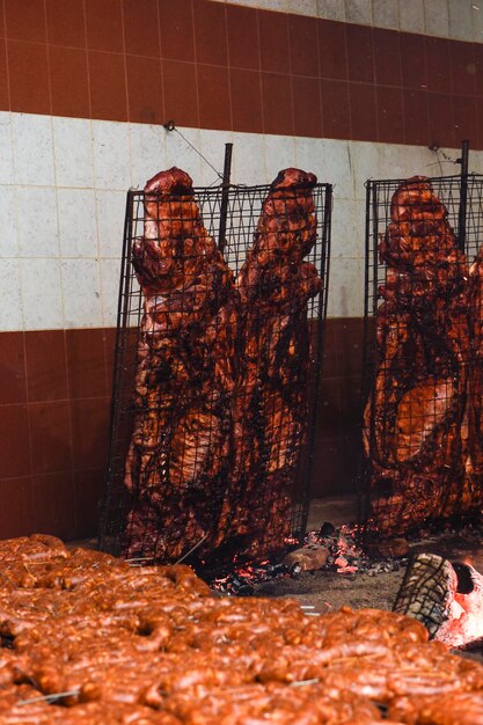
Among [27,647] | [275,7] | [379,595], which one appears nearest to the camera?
[27,647]

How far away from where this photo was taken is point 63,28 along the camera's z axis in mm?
6910

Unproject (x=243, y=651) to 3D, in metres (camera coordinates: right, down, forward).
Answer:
(0.01, 0.75, 2.66)

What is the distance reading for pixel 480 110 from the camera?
9.46 meters

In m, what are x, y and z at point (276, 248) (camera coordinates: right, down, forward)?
(0.20, -0.67, 5.99)

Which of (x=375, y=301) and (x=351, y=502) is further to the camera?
(x=351, y=502)

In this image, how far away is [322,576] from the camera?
6082mm

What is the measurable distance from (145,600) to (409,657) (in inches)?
34.8

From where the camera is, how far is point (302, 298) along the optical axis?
20.2ft

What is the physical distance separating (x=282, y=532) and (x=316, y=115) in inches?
143

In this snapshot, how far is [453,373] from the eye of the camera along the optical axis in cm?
671

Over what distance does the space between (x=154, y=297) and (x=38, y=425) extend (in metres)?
1.69

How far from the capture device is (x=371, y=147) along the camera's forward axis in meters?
8.59

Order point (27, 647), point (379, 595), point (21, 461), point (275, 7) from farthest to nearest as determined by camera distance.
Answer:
point (275, 7) > point (21, 461) > point (379, 595) > point (27, 647)

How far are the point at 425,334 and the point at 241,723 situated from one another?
455cm

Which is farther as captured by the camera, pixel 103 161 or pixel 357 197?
pixel 357 197

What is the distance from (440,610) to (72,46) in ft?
14.7

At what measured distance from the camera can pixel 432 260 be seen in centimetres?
648

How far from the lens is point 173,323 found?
5.63 meters

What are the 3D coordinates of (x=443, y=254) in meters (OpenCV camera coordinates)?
(1.29, -0.69, 6.50)

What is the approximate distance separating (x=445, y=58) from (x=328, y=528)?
4649 millimetres

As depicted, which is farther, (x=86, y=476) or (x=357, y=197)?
(x=357, y=197)

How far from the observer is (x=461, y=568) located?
5398mm
